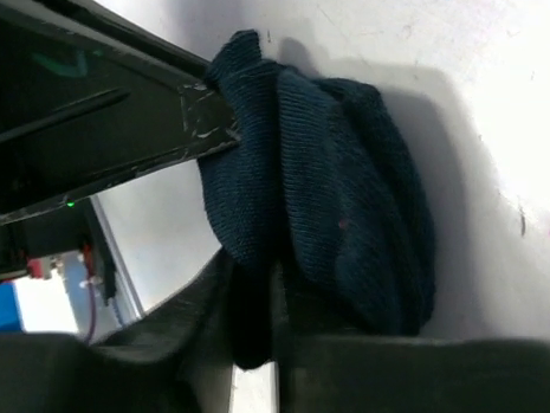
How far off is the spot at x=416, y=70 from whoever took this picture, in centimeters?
It's 9.5 cm away.
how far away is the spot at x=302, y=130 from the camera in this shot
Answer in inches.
Maybe 4.3 in.
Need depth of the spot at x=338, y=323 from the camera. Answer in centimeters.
8.4 cm or so.
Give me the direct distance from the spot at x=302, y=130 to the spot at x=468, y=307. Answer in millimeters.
It comes to 53 mm.
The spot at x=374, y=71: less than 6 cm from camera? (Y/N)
N
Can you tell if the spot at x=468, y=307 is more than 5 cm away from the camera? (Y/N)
Y
